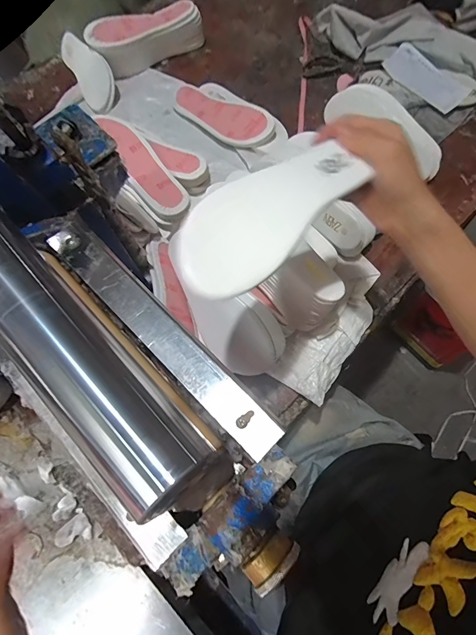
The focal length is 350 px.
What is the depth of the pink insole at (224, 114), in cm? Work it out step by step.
Endpoints: (175, 100), (273, 133)
Physical span ≈ 20.2 cm
Apparent span = √((273 − 175)² + (133 − 100)²) = 103 px
Depth = focal length × physical span / apparent span = 350 × 20.2 / 103 = 68.6 cm
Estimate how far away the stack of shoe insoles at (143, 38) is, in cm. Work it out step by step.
Endpoints: (85, 42), (201, 16)
Physical span ≈ 24.5 cm
Apparent span = √((201 − 85)² + (42 − 16)²) = 119 px
Depth = focal length × physical span / apparent span = 350 × 24.5 / 119 = 72.1 cm
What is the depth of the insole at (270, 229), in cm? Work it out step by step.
Endpoints: (185, 286), (336, 142)
Physical span ≈ 18.2 cm
Apparent span = √((336 − 185)² + (286 − 142)²) = 209 px
Depth = focal length × physical span / apparent span = 350 × 18.2 / 209 = 30.5 cm
